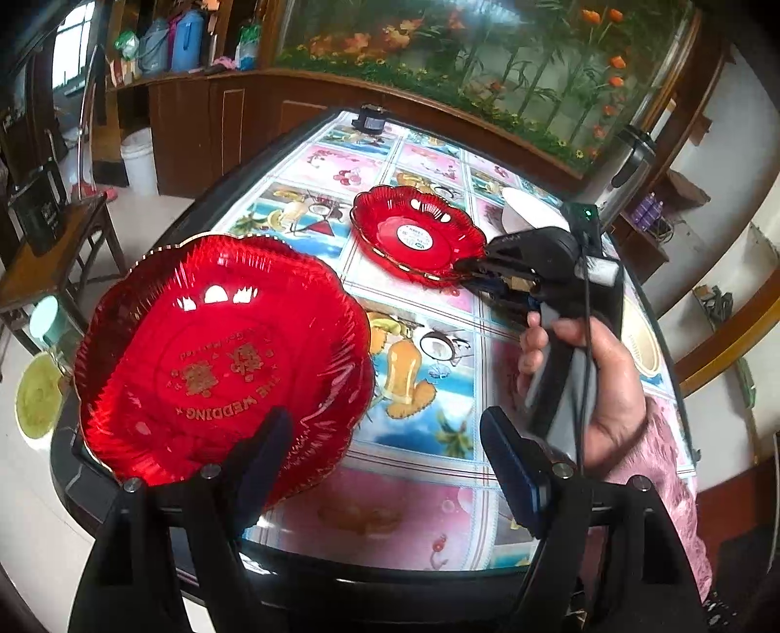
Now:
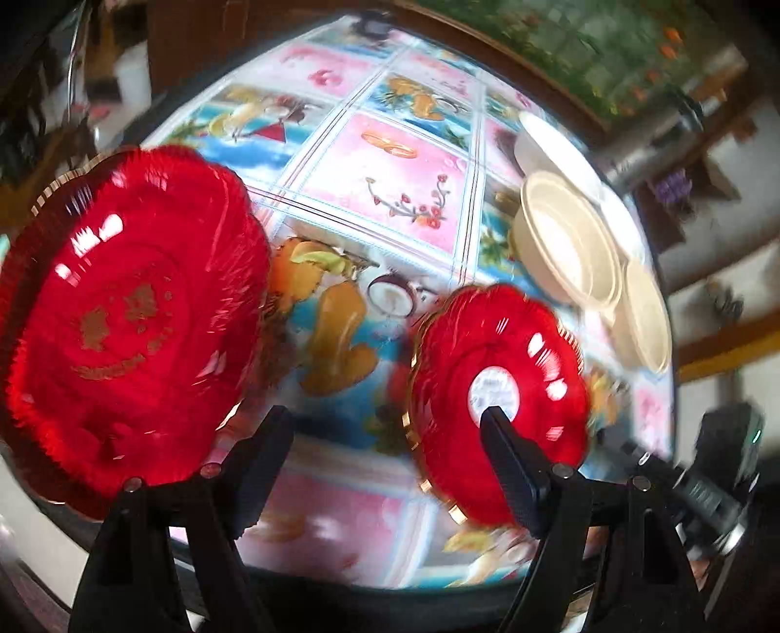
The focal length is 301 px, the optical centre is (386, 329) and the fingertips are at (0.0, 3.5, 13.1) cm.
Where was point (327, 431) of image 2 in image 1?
[409, 444]
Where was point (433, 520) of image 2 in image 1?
[499, 504]
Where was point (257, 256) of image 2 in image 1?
[355, 320]
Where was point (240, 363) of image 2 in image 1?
[351, 400]
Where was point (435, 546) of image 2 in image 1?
[504, 525]
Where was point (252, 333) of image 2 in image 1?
[359, 378]
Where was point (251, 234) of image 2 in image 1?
[347, 304]
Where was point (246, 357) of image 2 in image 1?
[357, 396]
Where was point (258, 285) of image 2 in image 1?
[360, 341]
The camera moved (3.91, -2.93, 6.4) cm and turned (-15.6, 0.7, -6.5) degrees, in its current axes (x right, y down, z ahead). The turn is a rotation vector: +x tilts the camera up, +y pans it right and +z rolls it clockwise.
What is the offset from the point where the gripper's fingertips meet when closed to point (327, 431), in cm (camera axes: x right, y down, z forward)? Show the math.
Same point in image 1: (409, 444)
Lens distortion: small
Corrected for the turn = (409, 444) rotated by (15.6, -0.7, 6.5) degrees = (396, 359)
Parallax in y = 359 - 431 = -72 px
Pixels from centre = 359 - 329 = 30 px
Depth = (focal length * move down - pixels from centre * move ahead) / parallax = (301 * (-2.93) - 30 * 6.4) / (-72) = (-881.93 - 192) / (-72) = -1073.93 / (-72) = 14.9 cm
Right of the camera ~ -3.1 cm
Down from the camera ~ 5.3 cm
Offset = (right, down, depth) - fingertips = (-3.1, 5.3, 14.9) - (0.0, 3.5, 13.1) = (-3.1, 1.8, 1.8) cm
Between the fingers? no
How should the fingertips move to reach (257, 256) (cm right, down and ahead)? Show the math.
Same point in image 1: (355, 320)
Lens distortion: too large to triangulate
Estimated depth ~ 12.3 cm
Right of the camera ~ -5.8 cm
Down from the camera ~ -3.3 cm
Offset = (right, down, depth) - fingertips = (-5.8, -3.3, 12.3) - (0.0, 3.5, 13.1) = (-5.8, -6.8, -0.8) cm
Between the fingers? no
